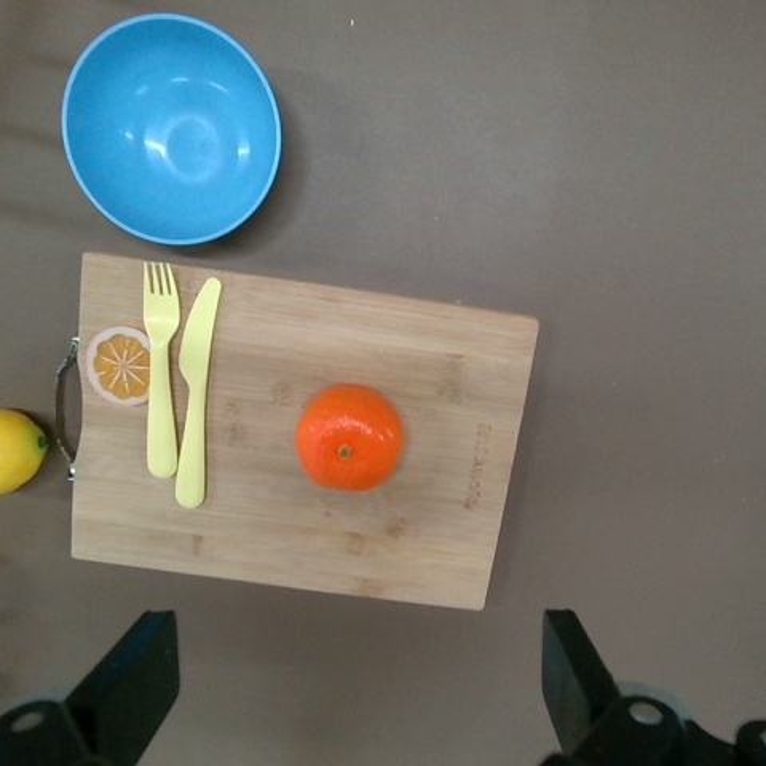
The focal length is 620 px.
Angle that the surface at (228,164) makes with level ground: 14°
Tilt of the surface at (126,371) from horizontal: 2°
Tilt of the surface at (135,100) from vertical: 52°
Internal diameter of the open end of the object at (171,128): 12.5cm
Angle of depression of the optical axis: 79°
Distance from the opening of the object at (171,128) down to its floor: 4.1cm
